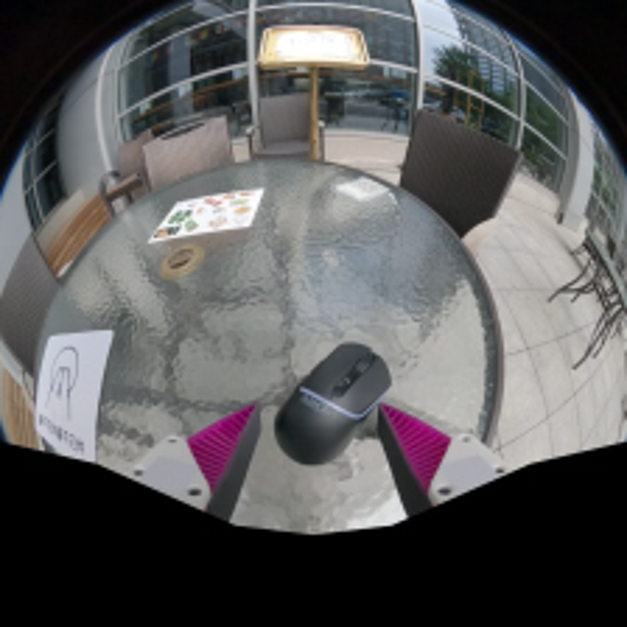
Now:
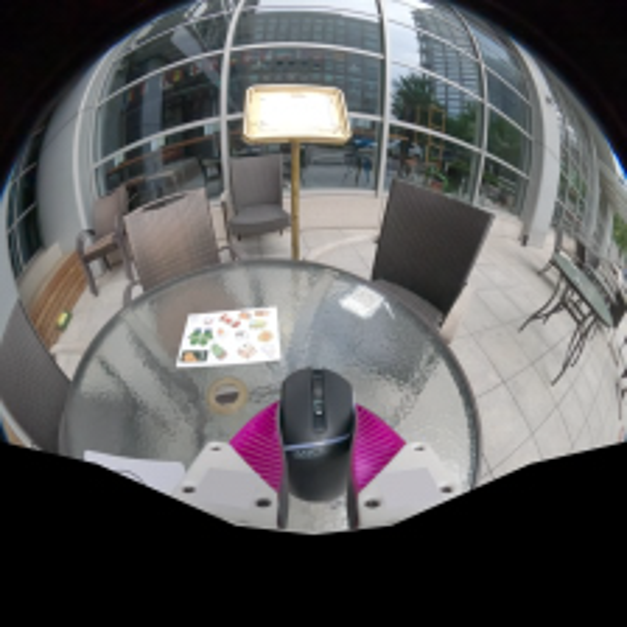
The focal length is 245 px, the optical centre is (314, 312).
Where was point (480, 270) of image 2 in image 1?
[514, 232]
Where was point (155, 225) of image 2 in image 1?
[173, 150]
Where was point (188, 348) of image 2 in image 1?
[165, 226]
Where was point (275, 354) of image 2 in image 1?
[246, 222]
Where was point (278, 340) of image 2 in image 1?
[254, 212]
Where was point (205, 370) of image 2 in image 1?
[172, 242]
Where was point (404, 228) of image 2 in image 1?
[430, 155]
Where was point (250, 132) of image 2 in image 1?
[266, 60]
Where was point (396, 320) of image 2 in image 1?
[399, 208]
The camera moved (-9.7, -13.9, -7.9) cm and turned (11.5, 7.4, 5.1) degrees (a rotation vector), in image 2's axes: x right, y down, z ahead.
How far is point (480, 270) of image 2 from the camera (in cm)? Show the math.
Same point in image 1: (514, 232)
Lens distortion: too large to triangulate
Depth by eye ≈ 233.5 cm
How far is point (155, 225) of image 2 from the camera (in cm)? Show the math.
Same point in image 1: (173, 150)
Lens distortion: too large to triangulate
Depth by eye ≈ 102.6 cm
